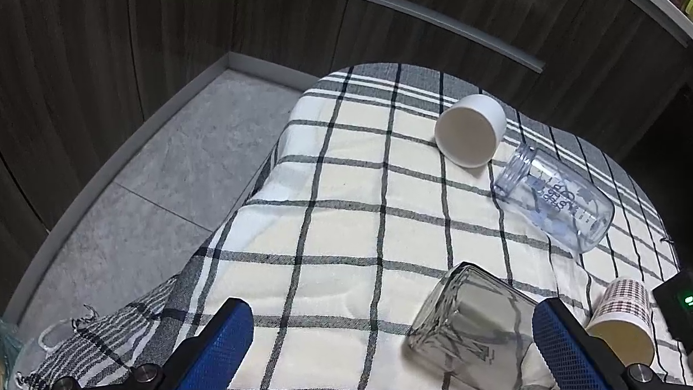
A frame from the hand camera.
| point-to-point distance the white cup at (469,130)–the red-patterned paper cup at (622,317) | 230 mm |
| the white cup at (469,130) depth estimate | 340 mm |
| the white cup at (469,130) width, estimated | 66 mm |
